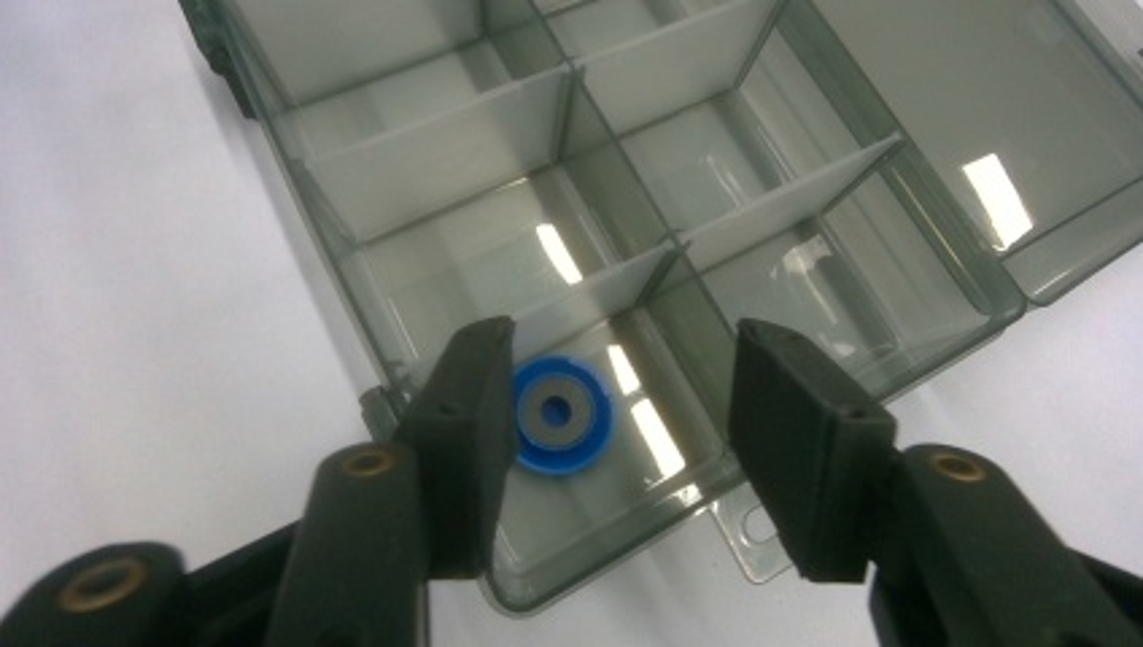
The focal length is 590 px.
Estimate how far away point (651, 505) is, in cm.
14.6
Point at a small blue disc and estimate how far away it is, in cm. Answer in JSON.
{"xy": [562, 392], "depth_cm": 14.5}
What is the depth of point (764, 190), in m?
0.176
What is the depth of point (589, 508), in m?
0.147
